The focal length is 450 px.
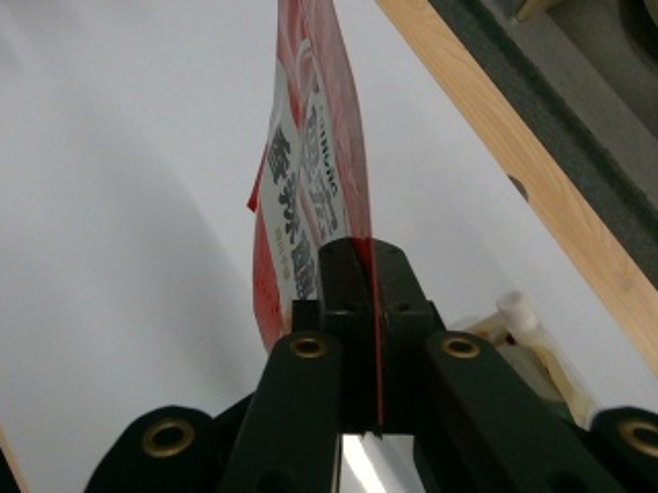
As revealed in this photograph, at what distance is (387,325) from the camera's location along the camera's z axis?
8.0 centimetres

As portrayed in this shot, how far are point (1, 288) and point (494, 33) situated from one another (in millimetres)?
1528

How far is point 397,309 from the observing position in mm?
84

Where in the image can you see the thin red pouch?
(313, 194)

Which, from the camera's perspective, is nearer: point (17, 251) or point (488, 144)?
point (17, 251)

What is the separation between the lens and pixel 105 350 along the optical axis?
33.4 cm

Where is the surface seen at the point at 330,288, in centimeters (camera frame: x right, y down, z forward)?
(0.0, 0.8, 9.0)

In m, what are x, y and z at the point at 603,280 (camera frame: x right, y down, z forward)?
(0.293, 0.036, 0.481)

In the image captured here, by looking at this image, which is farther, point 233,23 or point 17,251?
point 233,23

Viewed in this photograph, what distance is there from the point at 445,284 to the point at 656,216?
125.0cm

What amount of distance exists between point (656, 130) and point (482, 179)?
1.348 metres

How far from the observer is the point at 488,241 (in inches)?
17.37

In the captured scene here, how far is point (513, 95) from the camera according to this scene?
1366 millimetres

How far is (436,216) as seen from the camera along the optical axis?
43.8cm

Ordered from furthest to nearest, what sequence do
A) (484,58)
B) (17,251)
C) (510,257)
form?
(484,58), (510,257), (17,251)

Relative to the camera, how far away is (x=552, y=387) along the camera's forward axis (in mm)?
228

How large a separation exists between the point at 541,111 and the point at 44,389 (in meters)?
1.449

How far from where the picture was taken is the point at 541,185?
50.4cm
